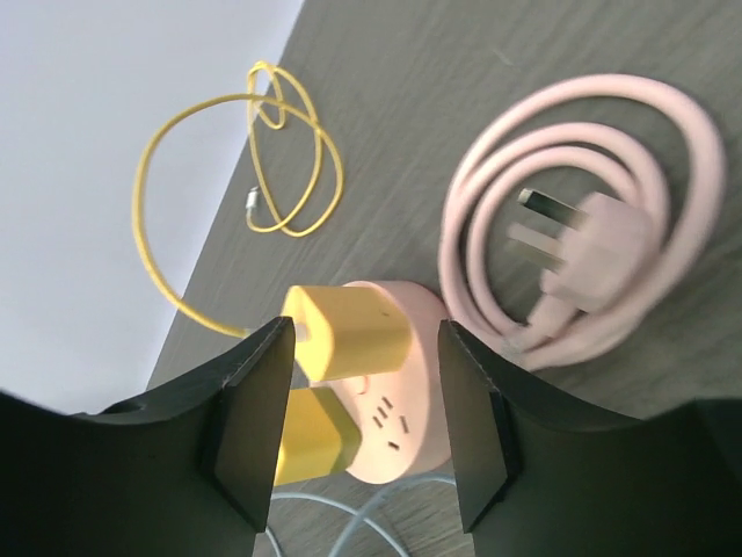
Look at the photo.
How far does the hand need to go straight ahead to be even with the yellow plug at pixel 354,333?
0.018 meters
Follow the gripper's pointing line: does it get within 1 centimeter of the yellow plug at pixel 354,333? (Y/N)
N
